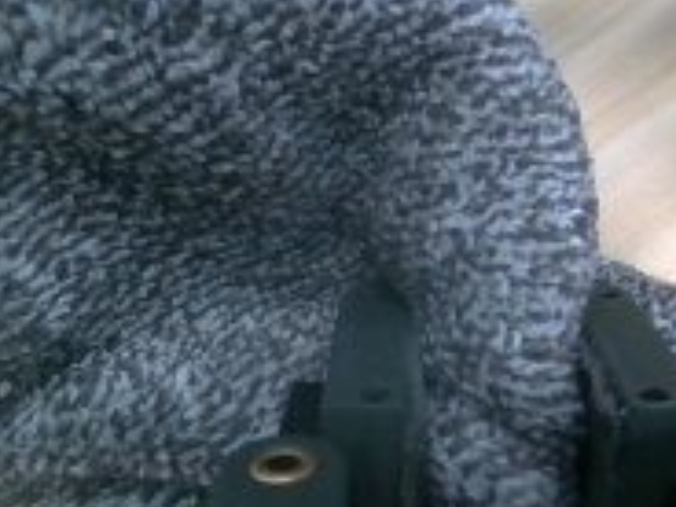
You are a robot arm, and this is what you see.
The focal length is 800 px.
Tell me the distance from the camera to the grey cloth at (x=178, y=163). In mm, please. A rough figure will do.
approximately 88 mm
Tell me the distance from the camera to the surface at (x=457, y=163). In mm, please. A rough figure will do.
approximately 84 mm
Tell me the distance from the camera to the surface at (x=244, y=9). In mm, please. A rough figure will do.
approximately 83 mm
